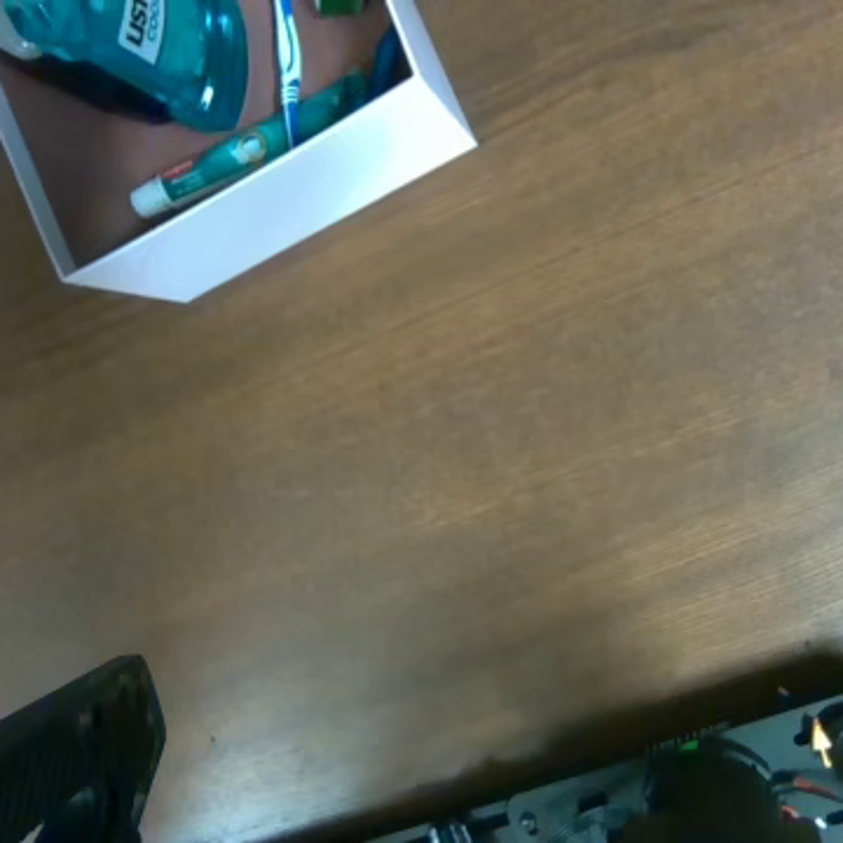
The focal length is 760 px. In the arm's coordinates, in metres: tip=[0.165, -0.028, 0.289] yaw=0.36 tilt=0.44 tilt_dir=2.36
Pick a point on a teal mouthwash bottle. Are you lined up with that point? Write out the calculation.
Teal mouthwash bottle: pixel (167, 45)
Where the gripper would land: (635, 470)
Offset right in the picture ≈ -0.220 m
Offset up in the picture ≈ 0.202 m
Picture right, in the arm's axes = (cos(yaw), sin(yaw)) = (cos(0.36), sin(0.36)) = (0.936, 0.352)
Picture up, in the arm's axes = (-sin(yaw), cos(yaw)) = (-0.352, 0.936)
Move = offset right · picture right + offset up · picture up = -0.220 · (0.936, 0.352) + 0.202 · (-0.352, 0.936) = (-0.277, 0.112) m
Target = tip + move = (0.165, -0.028) + (-0.277, 0.112) = (-0.112, 0.084) m
Length of the move = √((-0.277)² + 0.112²) = 0.299 m
Lined up (within 0.02 m)? 0.299 ≥ 0.02, so no
